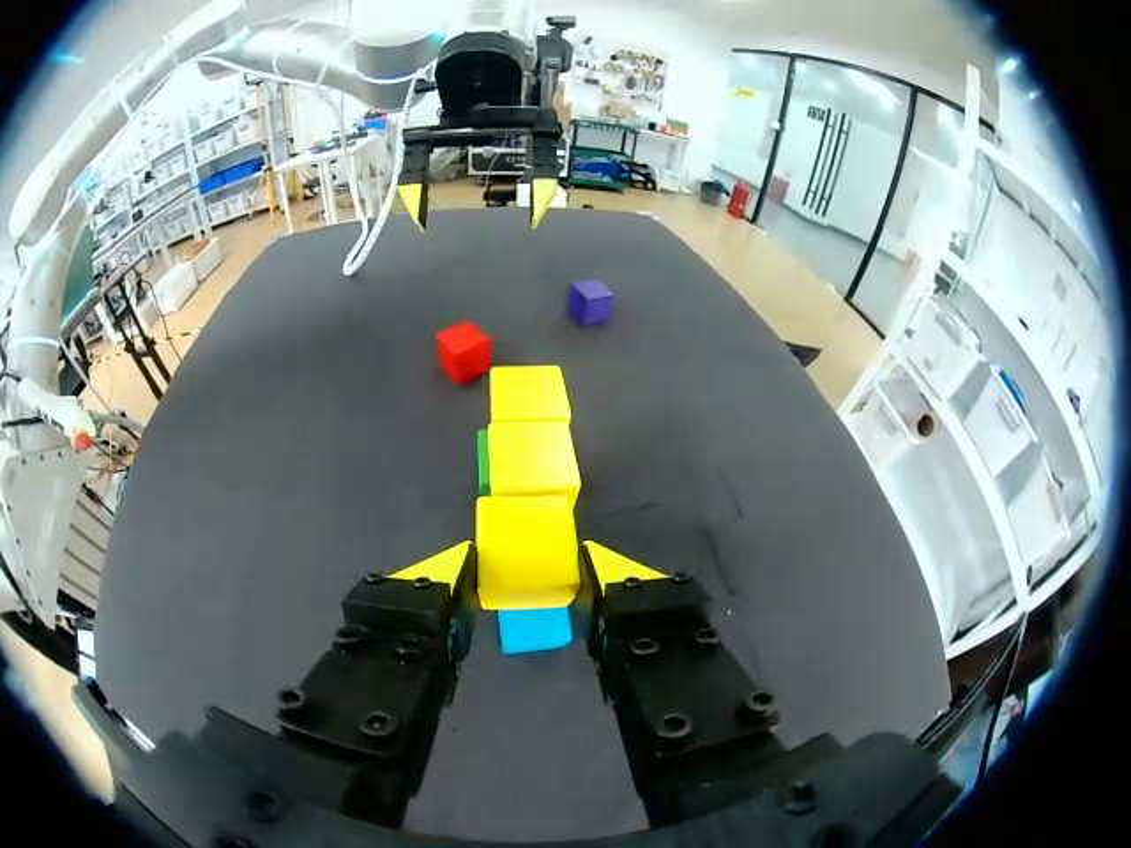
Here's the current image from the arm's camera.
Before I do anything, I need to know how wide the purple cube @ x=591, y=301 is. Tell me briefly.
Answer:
It's about 0.041 m across.
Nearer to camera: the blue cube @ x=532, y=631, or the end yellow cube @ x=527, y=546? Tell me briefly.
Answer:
The end yellow cube is closer to the camera.
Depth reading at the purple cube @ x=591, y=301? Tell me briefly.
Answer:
Roughly 0.317 m.
